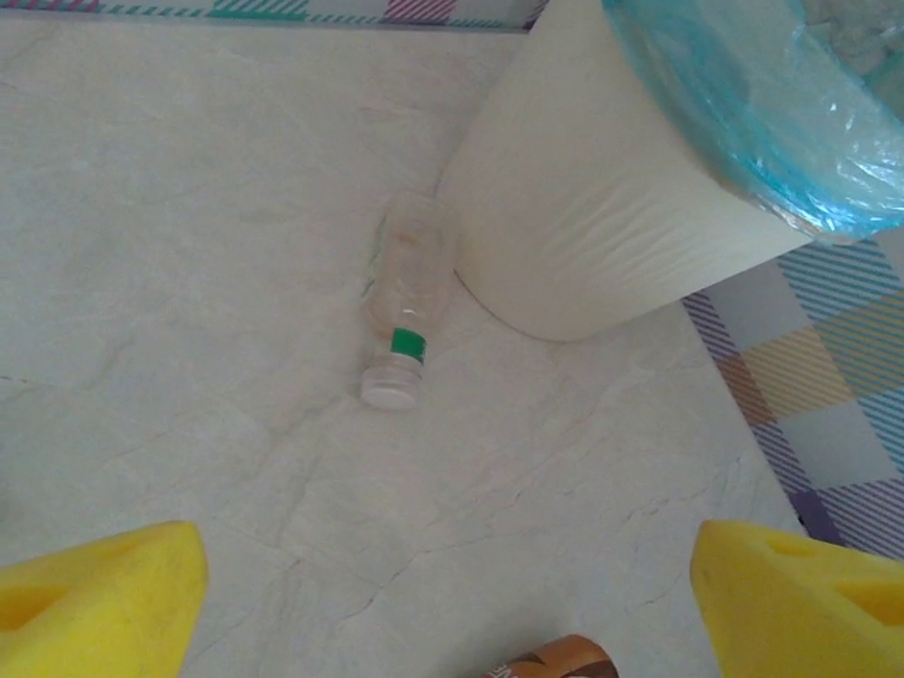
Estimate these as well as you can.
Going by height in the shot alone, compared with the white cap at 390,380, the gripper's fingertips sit lower.
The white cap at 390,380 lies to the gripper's left.
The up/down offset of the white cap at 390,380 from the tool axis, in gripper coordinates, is 11.4 cm down.
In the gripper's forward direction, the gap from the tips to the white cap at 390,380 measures 25.4 cm.
